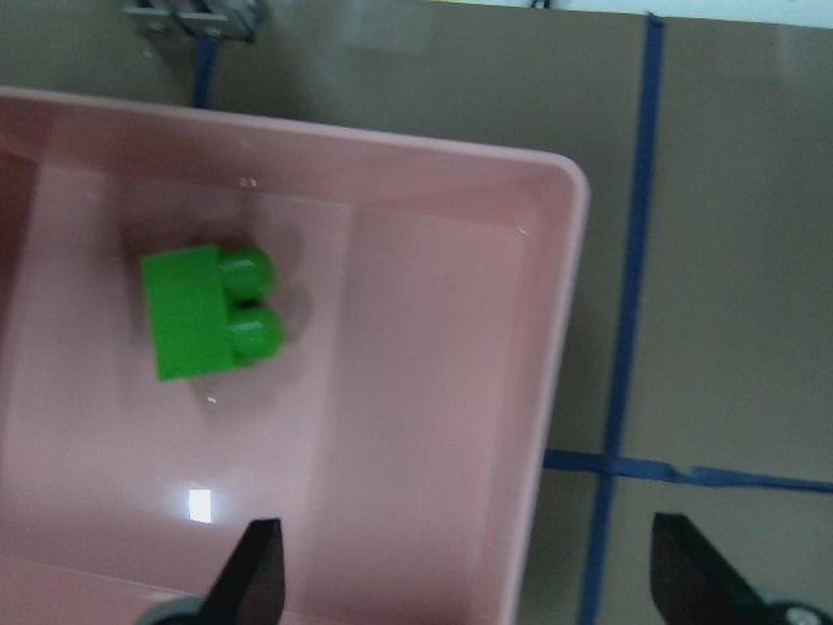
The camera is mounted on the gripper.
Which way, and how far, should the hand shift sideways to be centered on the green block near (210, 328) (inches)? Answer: left 4.5
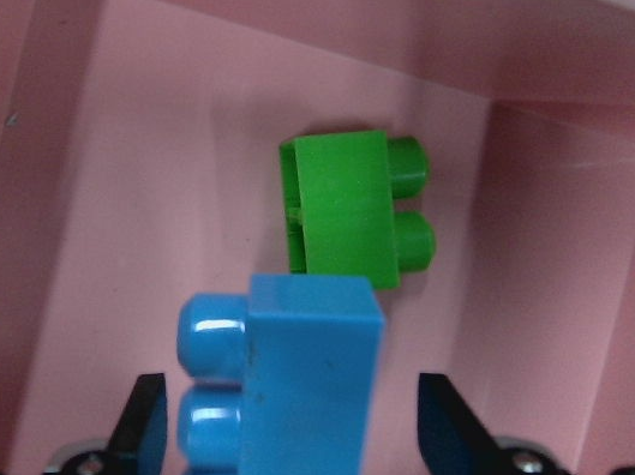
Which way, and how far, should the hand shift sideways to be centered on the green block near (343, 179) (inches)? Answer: right 0.9
